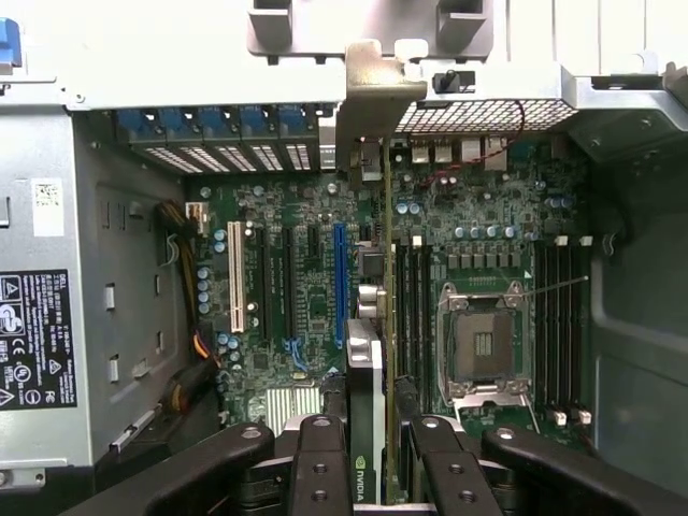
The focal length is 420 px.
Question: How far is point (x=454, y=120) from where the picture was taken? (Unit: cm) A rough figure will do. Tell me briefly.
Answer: It's roughly 28 centimeters from the lens.

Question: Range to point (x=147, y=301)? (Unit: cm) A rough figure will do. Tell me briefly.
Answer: 26 centimeters or so.

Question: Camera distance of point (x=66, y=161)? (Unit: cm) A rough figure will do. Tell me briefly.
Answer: 19 centimeters.

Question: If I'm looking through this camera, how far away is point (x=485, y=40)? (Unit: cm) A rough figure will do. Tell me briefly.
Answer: I'd estimate 35 centimeters.

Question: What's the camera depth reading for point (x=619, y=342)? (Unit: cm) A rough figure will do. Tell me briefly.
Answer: Roughly 32 centimeters from the viewpoint.

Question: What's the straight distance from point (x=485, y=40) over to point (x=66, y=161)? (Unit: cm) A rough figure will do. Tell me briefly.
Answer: Just about 33 centimeters.

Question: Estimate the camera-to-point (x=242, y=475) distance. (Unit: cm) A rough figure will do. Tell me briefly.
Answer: Roughly 9 centimeters from the viewpoint.

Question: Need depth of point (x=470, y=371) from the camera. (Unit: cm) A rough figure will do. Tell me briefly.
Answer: Roughly 34 centimeters.

